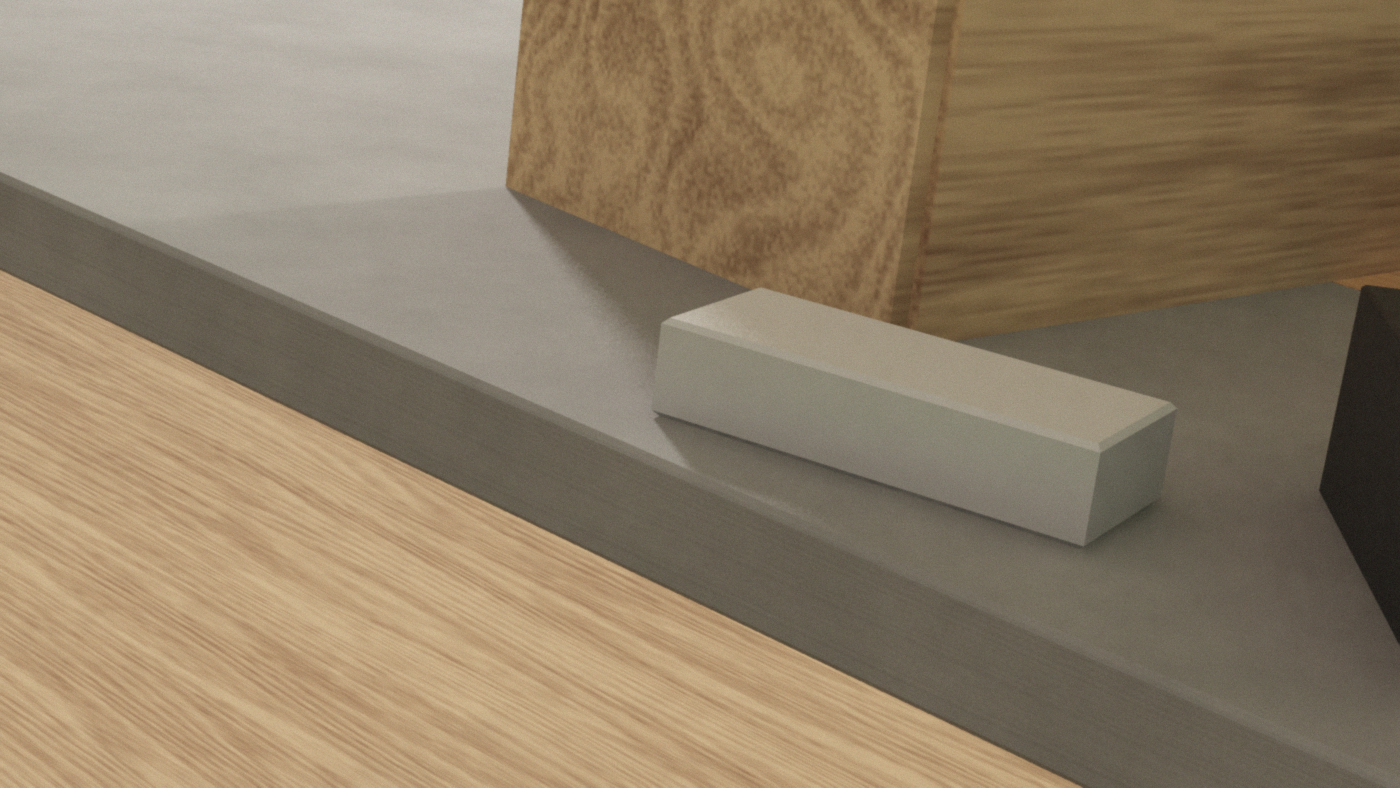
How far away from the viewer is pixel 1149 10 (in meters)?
0.677

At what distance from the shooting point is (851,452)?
0.550m

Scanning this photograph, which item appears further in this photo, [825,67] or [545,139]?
[545,139]

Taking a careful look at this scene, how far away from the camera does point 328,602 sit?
2.423 meters

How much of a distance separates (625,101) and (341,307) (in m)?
0.133

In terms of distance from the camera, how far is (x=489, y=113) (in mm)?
873

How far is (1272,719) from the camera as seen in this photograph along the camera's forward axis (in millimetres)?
454

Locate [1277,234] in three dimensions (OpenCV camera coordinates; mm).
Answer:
(178, -49, 753)

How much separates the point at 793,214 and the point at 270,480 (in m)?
2.109

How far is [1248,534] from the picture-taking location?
21.58 inches

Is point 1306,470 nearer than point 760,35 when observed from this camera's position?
Yes

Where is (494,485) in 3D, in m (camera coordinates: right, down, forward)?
(-0.049, 0.022, 0.588)

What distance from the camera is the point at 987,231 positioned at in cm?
66.1

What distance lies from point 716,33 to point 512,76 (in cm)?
26.4

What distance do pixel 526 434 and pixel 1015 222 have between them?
166 millimetres

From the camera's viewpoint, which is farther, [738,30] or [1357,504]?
[738,30]

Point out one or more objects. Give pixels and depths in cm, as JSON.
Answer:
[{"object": "block", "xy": [916, 413], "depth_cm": 53.9}]

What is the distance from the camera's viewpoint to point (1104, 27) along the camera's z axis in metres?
0.667
